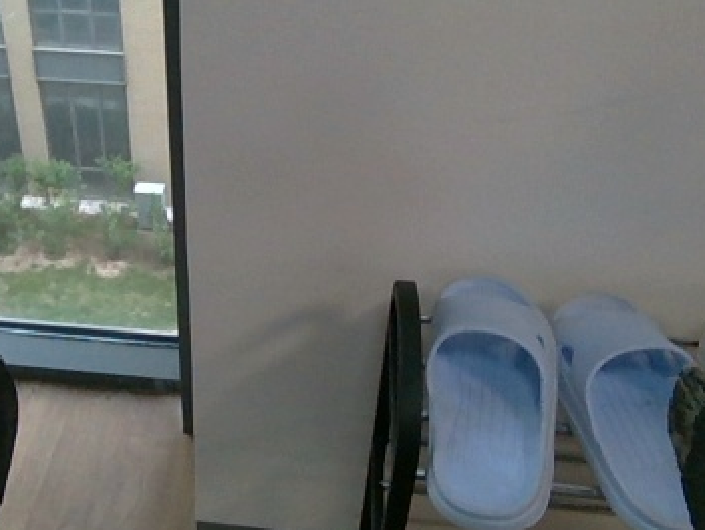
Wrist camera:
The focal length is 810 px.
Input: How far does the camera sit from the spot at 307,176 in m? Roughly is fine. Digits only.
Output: 0.61
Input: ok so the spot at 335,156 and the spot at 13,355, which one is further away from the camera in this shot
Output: spot at 13,355
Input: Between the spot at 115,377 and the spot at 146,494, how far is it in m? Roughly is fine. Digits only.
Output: 0.23
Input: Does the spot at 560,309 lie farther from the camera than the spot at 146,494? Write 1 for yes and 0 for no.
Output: 0
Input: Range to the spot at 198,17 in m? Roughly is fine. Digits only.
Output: 0.54
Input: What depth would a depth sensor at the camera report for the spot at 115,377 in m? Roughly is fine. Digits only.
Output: 1.36
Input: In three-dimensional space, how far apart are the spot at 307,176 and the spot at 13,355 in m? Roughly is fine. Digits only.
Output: 0.96
